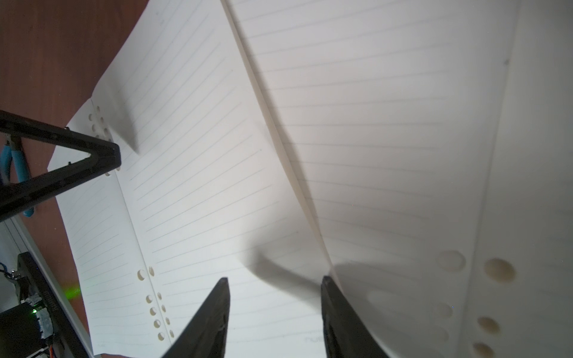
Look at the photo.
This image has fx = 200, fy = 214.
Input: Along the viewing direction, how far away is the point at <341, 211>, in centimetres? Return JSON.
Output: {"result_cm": 9.0}
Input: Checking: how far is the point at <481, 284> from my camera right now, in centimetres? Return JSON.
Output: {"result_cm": 7.2}
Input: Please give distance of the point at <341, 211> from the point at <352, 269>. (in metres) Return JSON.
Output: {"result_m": 0.025}
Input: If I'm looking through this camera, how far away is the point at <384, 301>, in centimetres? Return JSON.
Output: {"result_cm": 8.7}
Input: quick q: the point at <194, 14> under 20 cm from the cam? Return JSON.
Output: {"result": true}
